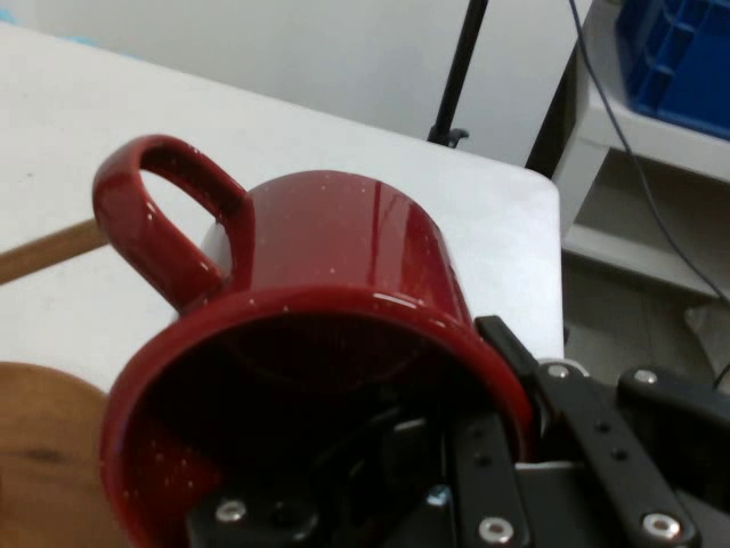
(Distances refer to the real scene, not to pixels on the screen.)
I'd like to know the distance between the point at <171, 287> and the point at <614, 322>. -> Somewhere around 131.3 cm.
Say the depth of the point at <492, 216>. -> I'd say 54.6 cm.
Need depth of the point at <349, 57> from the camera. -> 94.2 cm.
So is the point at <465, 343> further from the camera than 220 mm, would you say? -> Nope
